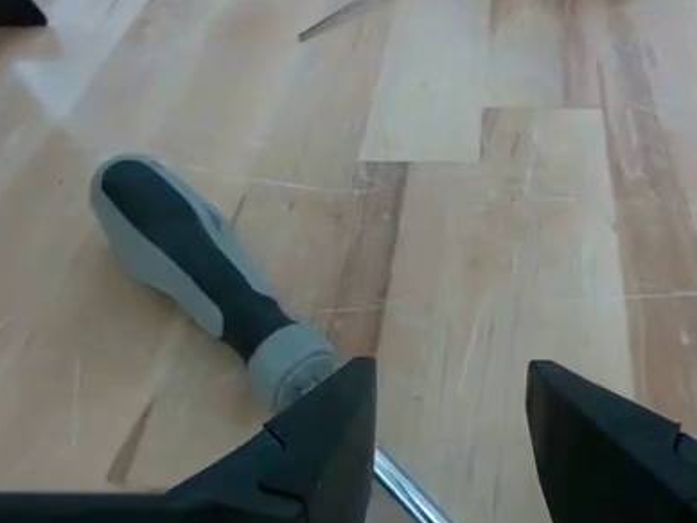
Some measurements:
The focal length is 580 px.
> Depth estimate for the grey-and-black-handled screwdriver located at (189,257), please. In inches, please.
~6.5 in
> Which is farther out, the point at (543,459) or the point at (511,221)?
The point at (511,221)
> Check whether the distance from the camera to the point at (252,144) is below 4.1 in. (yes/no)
No
